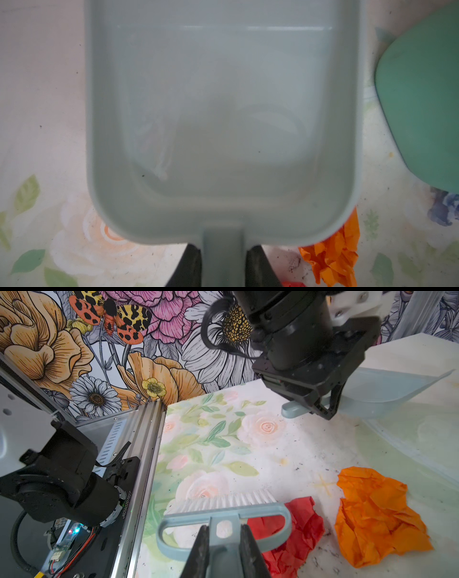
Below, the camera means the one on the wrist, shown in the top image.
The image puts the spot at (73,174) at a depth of 5.6 inches.
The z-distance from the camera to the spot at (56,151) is 5.5 inches.
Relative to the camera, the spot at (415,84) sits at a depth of 6.0 inches.
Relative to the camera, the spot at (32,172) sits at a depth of 5.4 inches.
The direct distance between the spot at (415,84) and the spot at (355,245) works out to 6.1 inches.
